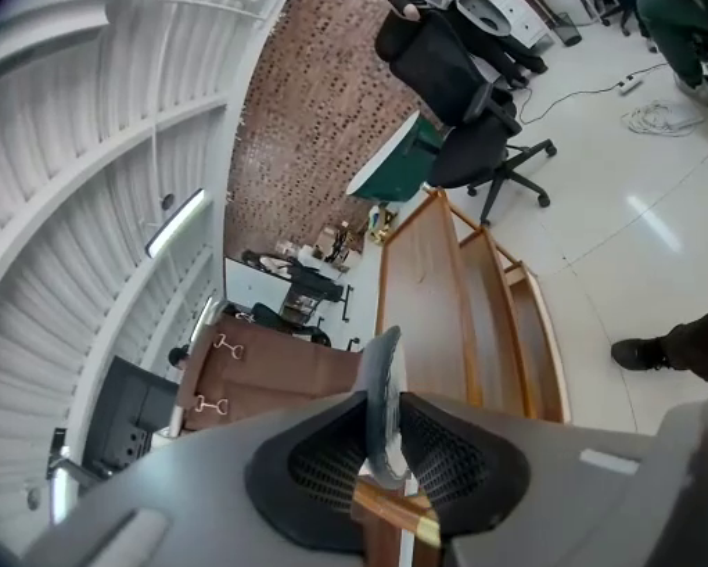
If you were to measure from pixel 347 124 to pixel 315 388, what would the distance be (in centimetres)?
292.5

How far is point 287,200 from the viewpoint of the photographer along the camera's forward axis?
3271 millimetres

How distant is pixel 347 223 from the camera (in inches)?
137.25

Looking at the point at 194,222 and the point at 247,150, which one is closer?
the point at 247,150

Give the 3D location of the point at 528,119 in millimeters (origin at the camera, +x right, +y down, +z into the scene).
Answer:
(1211, -1237, 989)

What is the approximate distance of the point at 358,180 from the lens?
2.479 metres

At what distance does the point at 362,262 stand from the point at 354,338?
1.209 meters

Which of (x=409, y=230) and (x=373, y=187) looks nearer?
(x=409, y=230)

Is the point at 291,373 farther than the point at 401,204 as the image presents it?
No

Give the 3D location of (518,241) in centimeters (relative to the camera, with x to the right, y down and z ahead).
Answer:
(84.8, -23.1, 88.1)

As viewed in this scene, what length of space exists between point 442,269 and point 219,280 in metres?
6.031

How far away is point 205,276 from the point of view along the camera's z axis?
4644 mm

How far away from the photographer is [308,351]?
1.671ft

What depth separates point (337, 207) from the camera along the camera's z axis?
3.273 metres

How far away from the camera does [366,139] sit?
2.439 meters

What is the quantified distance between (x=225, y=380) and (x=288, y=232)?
3.685 metres

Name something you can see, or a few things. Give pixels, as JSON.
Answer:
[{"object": "slipper", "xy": [383, 406]}]

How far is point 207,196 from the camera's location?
328.6 centimetres
